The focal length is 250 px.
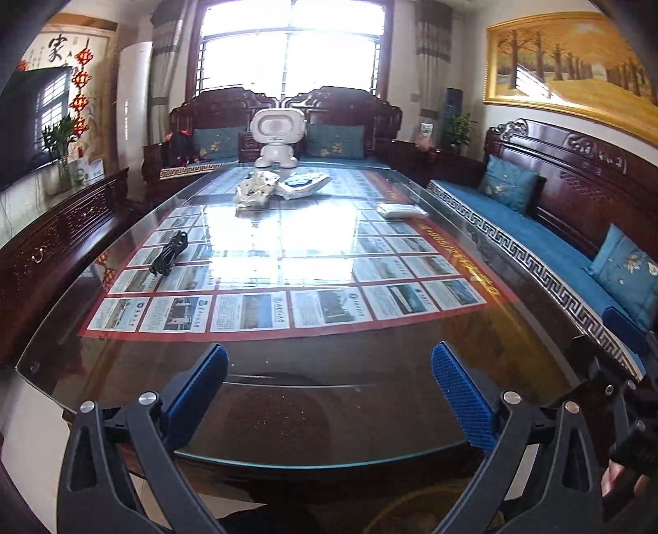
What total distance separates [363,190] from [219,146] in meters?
1.710

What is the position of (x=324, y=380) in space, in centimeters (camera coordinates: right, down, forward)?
(-0.6, 10.6, 23.7)

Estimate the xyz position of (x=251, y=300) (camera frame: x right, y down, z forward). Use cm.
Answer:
(-10.6, 3.6, 32.7)

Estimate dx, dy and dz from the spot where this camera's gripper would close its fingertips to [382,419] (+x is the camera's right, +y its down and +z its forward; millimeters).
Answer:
(49, 100, 73)

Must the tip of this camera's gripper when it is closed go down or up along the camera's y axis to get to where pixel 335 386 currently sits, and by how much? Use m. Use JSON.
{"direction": "down", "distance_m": 0.076}

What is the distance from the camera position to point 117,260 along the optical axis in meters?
0.374

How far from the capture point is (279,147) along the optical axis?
108.7cm

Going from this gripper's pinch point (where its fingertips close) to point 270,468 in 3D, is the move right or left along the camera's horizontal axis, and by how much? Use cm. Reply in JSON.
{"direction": "left", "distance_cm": 4.8}

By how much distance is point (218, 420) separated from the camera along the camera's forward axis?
0.185m

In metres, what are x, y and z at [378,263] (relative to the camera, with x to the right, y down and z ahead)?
(0.084, -0.018, 0.434)

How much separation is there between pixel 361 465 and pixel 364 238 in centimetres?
42.3

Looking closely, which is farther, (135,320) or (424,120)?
(424,120)

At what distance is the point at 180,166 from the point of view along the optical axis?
1624 millimetres

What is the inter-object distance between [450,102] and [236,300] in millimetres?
2472

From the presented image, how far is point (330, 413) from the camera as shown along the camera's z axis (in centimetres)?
20.7

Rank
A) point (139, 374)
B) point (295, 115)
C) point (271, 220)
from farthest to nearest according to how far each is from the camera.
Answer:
point (295, 115), point (271, 220), point (139, 374)

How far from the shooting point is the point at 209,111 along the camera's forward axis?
5.899ft

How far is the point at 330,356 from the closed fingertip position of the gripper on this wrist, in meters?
0.143

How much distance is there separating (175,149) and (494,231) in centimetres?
225.8

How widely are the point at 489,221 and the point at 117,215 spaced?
230.0 centimetres

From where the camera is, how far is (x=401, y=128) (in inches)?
83.91

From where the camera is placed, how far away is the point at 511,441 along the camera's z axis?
4.3cm

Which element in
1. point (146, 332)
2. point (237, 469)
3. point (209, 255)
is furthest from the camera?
point (209, 255)

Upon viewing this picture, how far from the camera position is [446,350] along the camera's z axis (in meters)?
0.099

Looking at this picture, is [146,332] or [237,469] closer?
[237,469]

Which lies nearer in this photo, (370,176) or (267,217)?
(267,217)

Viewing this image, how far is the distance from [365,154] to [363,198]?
5.438 ft
